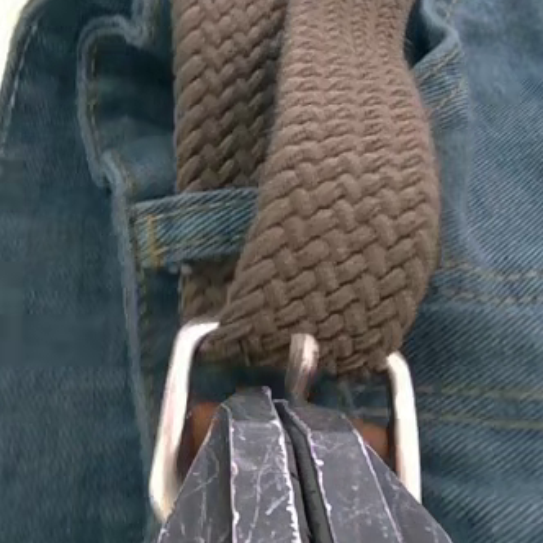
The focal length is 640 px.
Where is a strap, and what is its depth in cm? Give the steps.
Position in the image: (295, 94)
Edges: (176, 162), (433, 157)
Apparent size = sqrt((433 - 176)^2 + (162 - 157)^2) = 257 px
Real size: about 4.4 cm
Depth = focal length * real size / apparent size = 640 * 4.4 / 257 = 11.0 cm
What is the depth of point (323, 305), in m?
0.097
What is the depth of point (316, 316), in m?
0.097
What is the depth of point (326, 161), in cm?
10.0
